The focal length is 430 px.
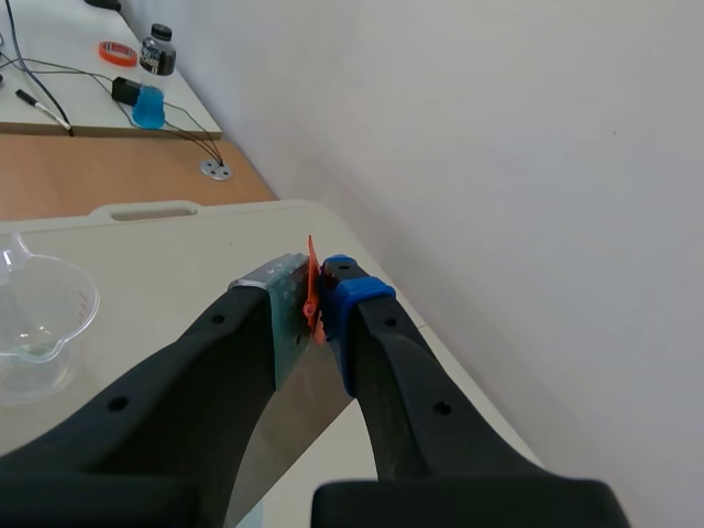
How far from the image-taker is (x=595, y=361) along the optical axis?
577mm

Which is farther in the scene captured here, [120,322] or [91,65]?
[91,65]

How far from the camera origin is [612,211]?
0.536m

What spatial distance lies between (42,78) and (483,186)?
976 mm

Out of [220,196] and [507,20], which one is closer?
[507,20]

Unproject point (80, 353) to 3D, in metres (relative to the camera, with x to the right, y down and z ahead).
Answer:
(-0.242, 0.080, 0.370)

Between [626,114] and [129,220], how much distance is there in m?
0.609

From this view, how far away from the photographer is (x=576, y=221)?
56.6 cm

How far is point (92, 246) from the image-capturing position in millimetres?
446

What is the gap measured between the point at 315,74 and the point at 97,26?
78.8cm

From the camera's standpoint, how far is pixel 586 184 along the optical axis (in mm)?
550

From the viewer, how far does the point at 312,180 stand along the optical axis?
927 mm

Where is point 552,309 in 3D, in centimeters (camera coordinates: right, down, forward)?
(27.4, 6.8, 60.7)

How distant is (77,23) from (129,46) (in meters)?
0.150

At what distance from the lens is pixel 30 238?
42.0 centimetres

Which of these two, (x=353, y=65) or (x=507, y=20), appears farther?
(x=353, y=65)

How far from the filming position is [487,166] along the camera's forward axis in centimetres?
64.0

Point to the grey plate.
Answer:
(288, 413)

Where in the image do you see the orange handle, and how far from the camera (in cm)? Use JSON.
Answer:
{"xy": [314, 295], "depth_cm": 12.8}
